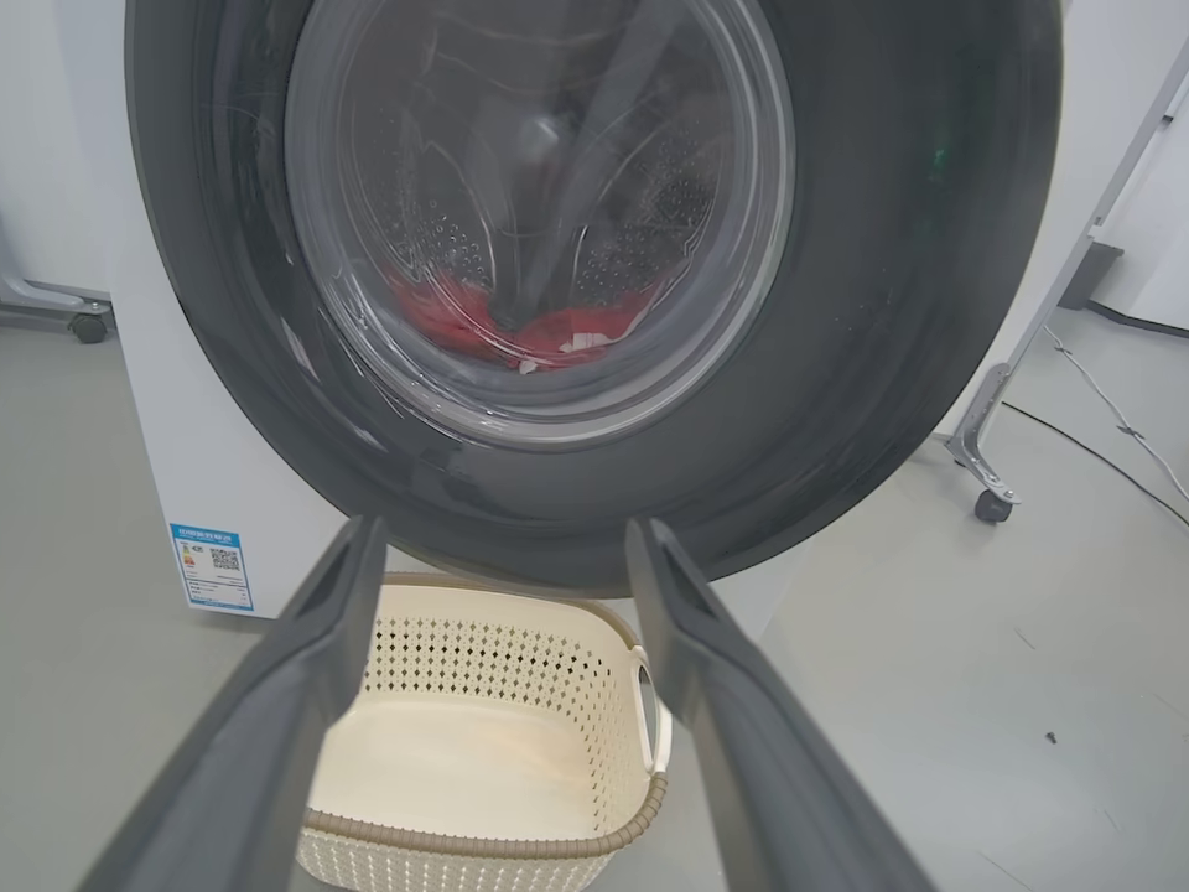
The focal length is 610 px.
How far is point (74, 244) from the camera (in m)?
0.945
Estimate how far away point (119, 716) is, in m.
0.492
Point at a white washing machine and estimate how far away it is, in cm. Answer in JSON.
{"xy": [569, 258], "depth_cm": 41.8}
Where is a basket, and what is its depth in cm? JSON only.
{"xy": [492, 769], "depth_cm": 51.8}
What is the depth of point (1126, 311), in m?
2.276
